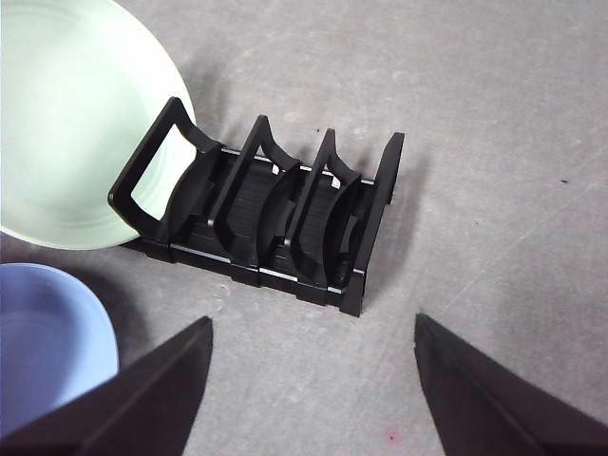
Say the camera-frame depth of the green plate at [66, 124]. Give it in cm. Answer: The depth is 33.4 cm.
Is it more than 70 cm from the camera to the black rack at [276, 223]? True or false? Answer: false
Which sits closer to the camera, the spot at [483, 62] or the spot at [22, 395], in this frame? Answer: The closer one is the spot at [22, 395].
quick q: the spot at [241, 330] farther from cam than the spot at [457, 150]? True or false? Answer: false
